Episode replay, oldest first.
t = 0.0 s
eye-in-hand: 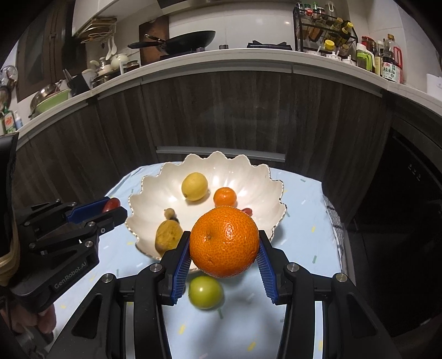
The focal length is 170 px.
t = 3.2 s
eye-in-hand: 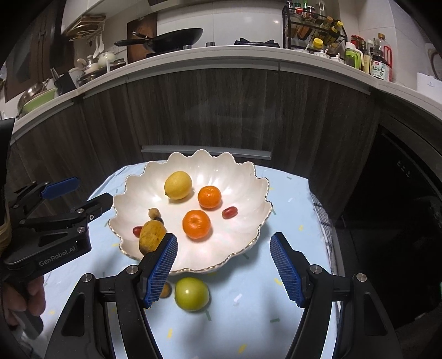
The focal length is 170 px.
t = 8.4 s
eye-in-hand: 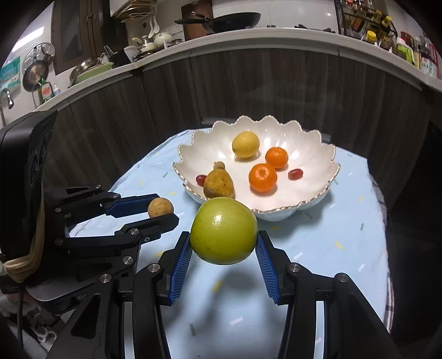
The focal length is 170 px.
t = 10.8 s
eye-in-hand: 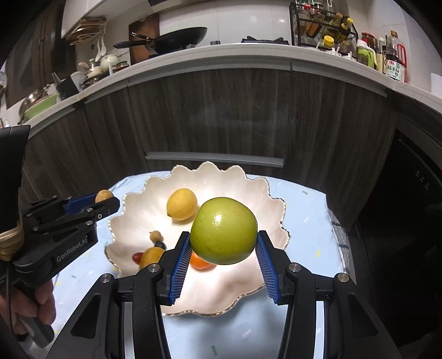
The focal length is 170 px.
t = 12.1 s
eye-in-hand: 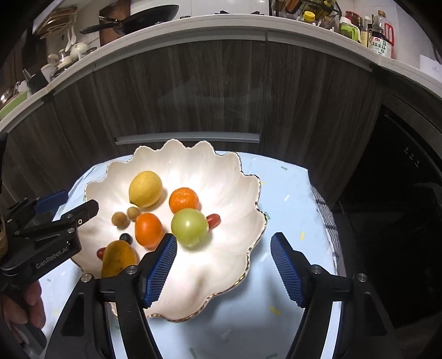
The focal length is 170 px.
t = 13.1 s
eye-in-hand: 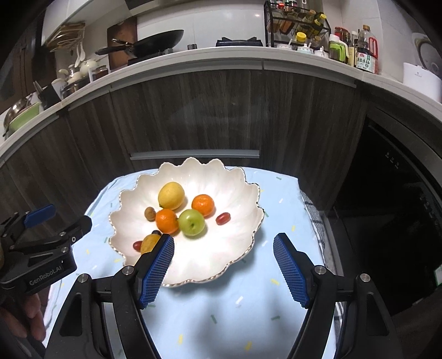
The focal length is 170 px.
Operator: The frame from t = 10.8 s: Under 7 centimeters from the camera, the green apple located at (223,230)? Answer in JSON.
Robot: {"result": false}
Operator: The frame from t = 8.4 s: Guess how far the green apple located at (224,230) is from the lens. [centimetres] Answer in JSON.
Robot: {"result_cm": 9.7}
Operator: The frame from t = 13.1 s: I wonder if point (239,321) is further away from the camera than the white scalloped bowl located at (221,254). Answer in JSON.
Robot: {"result": false}
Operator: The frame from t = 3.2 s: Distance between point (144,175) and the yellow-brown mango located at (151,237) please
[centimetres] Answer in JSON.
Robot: {"result_cm": 16.5}
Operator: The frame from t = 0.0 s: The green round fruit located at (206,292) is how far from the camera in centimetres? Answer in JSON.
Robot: {"result_cm": 18.3}
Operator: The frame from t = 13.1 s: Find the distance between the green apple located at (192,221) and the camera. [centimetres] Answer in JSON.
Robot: {"result_cm": 28.3}
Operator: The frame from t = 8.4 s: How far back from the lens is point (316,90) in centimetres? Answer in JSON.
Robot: {"result_cm": 44.6}
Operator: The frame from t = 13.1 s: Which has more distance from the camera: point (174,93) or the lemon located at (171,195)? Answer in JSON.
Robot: {"result": "point (174,93)"}
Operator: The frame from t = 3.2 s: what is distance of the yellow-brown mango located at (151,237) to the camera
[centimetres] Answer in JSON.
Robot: {"result_cm": 23.1}
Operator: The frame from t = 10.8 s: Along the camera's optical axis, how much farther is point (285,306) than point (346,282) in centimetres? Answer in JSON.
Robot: {"result_cm": 12.6}
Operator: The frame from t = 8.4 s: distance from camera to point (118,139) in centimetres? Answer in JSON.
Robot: {"result_cm": 76.3}
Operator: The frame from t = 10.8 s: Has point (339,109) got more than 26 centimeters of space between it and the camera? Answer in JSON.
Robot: {"result": true}
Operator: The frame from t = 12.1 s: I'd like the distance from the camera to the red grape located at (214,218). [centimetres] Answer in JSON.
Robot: {"result_cm": 23.7}
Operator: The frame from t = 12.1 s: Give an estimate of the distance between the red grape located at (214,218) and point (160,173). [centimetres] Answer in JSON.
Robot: {"result_cm": 14.0}
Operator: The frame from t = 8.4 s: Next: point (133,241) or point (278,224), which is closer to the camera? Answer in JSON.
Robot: {"result": "point (133,241)"}
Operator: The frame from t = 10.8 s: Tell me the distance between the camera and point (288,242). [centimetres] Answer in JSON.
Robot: {"result_cm": 19.3}
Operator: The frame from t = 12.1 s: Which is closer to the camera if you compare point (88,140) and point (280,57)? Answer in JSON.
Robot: {"result": "point (280,57)"}
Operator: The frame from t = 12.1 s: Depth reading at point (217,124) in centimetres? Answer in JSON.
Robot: {"result_cm": 52.4}
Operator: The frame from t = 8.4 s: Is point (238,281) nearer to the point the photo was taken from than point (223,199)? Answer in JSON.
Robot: {"result": false}
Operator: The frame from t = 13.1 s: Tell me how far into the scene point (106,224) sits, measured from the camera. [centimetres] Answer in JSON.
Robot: {"result_cm": 32.9}
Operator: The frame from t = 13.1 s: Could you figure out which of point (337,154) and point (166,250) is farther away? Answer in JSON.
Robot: {"result": "point (337,154)"}
